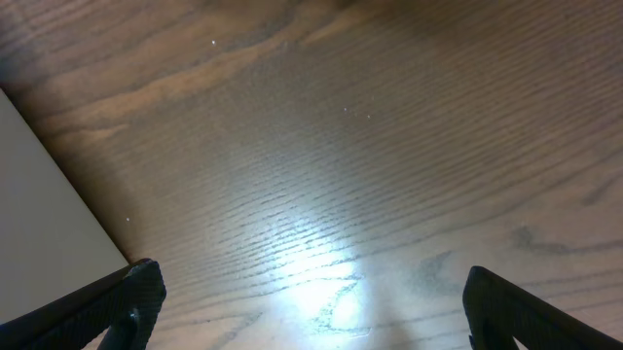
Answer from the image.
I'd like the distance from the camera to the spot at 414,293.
25 centimeters
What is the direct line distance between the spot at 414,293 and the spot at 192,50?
25 centimeters
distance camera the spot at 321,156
23 centimeters
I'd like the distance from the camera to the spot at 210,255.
25 centimeters
